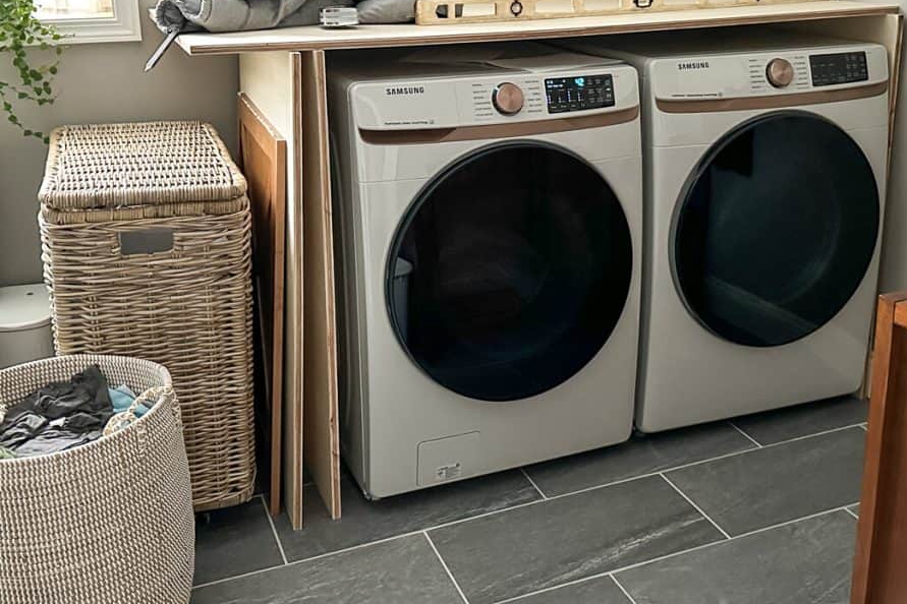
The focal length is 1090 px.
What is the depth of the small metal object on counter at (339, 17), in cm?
206.4
